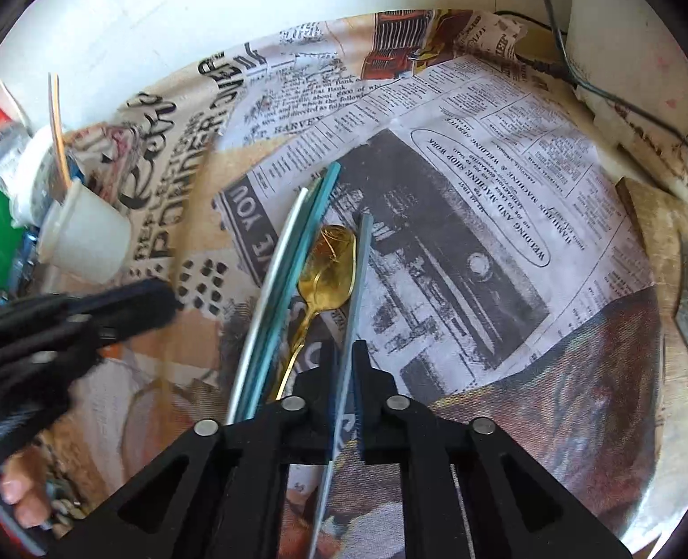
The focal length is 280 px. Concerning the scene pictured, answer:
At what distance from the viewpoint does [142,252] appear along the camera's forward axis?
0.711ft

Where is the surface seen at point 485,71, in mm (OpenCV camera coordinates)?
(148, -216, 197)

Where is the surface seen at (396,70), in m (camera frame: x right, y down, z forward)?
(0.054, -0.212, 0.219)

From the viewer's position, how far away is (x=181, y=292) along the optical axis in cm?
18.7

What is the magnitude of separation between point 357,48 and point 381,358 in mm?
333

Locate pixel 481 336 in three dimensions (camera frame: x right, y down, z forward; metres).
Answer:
(0.073, 0.030, 0.132)

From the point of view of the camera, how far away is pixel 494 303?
13.5 centimetres

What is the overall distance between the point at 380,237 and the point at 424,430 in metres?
0.118

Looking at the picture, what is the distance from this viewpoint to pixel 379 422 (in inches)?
2.86

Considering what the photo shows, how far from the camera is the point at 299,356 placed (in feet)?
0.491

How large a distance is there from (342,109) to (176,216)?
0.588 ft

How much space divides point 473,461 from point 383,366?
0.085 m

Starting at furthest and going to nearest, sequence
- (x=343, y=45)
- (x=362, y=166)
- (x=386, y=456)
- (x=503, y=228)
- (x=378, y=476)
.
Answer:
(x=343, y=45), (x=362, y=166), (x=503, y=228), (x=378, y=476), (x=386, y=456)

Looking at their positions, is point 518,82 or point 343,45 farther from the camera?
point 343,45

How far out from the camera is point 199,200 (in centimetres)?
21.4

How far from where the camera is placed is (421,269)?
151 millimetres

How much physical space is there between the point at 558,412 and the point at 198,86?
1.639ft

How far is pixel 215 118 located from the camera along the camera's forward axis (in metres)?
0.261

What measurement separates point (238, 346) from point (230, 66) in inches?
13.04

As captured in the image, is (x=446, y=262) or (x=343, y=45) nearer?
(x=446, y=262)

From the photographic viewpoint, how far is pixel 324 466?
0.127 m

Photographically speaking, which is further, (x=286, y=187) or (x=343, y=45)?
(x=343, y=45)

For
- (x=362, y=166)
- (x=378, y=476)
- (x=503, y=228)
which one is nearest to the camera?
(x=378, y=476)
